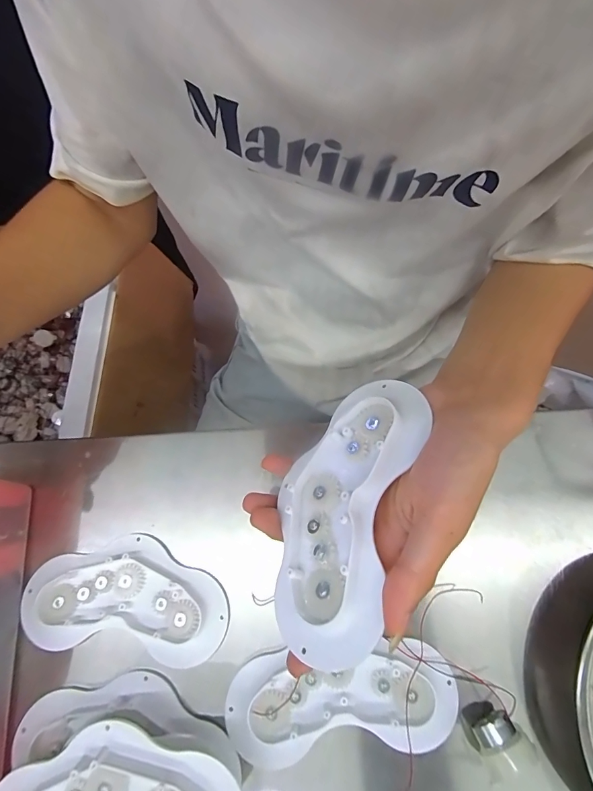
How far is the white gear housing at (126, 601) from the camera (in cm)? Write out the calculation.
Edge pixels: (25, 586), (228, 614)
True size ≈ 15.2 cm
Apparent size = sqrt((228 - 25)^2 + (614 - 586)^2) = 205 px
Focal length ≈ 380 px
Distance from the camera = focal length * true size / apparent size = 380 * 15.2 / 205 = 28.2 cm
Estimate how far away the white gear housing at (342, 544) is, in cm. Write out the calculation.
Edge pixels: (375, 381), (308, 667)
True size ≈ 16.7 cm
Apparent size = sqrt((375 - 308)^2 + (667 - 381)^2) = 294 px
Distance from the camera = focal length * true size / apparent size = 380 * 16.7 / 294 = 21.6 cm
